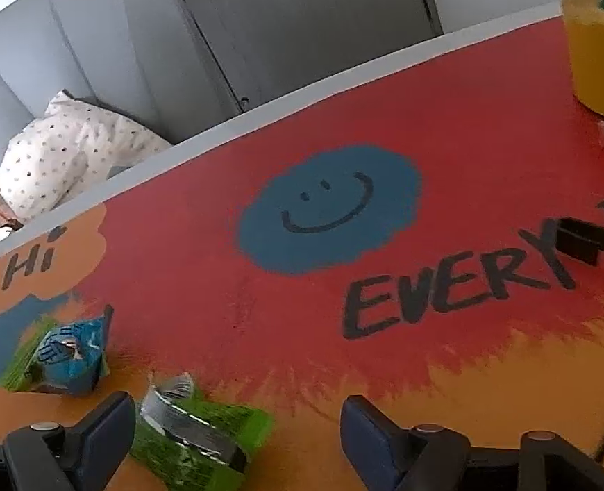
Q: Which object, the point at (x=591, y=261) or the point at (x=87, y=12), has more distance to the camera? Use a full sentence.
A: Between the point at (x=591, y=261) and the point at (x=87, y=12), the greater distance from the camera belongs to the point at (x=87, y=12).
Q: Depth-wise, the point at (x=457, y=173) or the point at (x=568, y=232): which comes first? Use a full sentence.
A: From the camera's viewpoint, the closer of the point at (x=457, y=173) and the point at (x=568, y=232) is the point at (x=568, y=232).
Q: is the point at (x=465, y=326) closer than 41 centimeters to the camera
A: Yes.
